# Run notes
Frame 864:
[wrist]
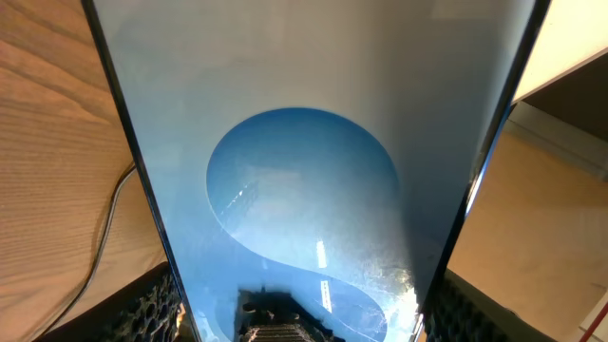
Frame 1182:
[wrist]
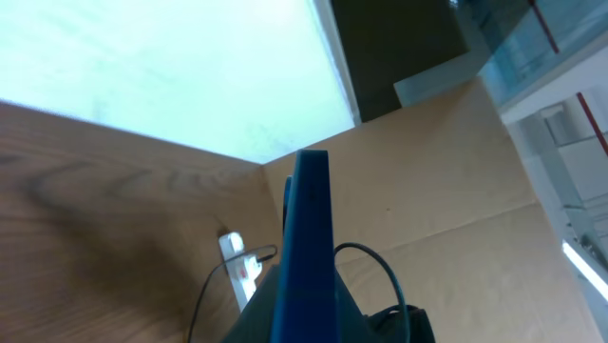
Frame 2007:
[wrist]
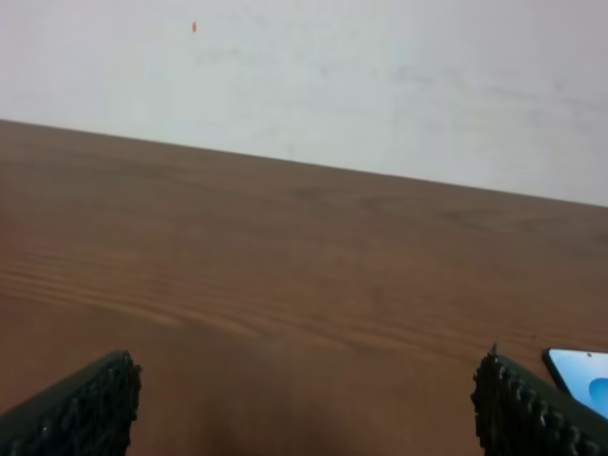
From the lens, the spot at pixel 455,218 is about 0.519 m away.
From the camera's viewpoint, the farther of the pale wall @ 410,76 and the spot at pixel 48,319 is the pale wall @ 410,76.
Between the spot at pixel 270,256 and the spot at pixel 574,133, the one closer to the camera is the spot at pixel 270,256.
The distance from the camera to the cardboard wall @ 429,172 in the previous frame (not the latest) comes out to 0.957 m.
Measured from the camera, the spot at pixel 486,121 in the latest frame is 0.563 m away.
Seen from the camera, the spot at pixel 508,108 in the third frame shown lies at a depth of 0.551 m.
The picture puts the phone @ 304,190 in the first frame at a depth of 0.079 m.
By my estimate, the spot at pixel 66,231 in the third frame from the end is 0.284 m from the camera.
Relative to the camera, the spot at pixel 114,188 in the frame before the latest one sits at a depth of 0.450 m.
